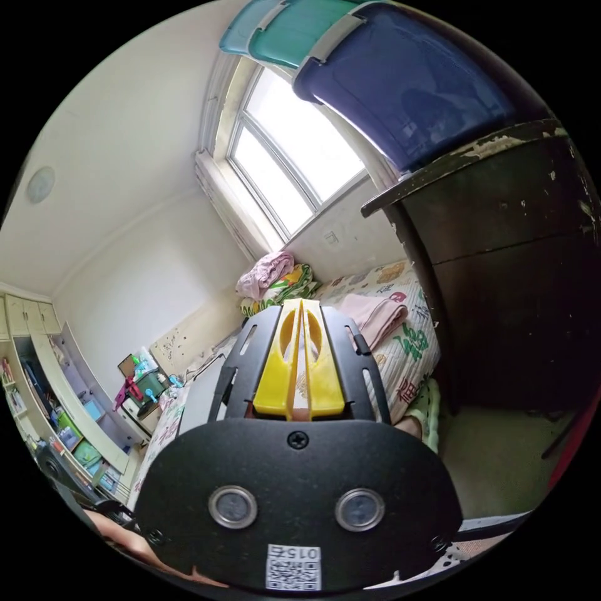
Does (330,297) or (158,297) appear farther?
(158,297)

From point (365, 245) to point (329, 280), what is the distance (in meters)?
0.590

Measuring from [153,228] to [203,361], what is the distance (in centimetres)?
216.6

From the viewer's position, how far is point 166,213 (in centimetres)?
209.4

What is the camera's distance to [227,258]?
2.458m

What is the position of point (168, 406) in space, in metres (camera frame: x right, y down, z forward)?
(-1.305, 0.965, 1.288)

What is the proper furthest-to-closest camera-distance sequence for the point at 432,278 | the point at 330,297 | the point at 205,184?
the point at 205,184 > the point at 330,297 > the point at 432,278

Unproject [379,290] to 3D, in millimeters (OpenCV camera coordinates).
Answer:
(408, -89, 892)

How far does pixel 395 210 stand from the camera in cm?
35.4

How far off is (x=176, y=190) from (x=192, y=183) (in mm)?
278

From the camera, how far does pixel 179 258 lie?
220.8 centimetres

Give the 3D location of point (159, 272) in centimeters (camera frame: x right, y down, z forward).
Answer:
(-208.7, -50.2, 209.9)

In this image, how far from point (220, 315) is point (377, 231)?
223.6 cm

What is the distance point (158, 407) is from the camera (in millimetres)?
1502

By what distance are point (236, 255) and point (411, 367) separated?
2.592 m

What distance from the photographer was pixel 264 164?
154.6 cm

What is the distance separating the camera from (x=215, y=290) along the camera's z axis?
7.888ft

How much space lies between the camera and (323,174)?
126.9cm

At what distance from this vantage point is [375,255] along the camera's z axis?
1.168m

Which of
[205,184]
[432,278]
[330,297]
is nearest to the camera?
[432,278]

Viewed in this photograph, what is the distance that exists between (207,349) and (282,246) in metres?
1.688

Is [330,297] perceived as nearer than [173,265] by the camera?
Yes

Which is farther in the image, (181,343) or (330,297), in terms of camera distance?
(181,343)
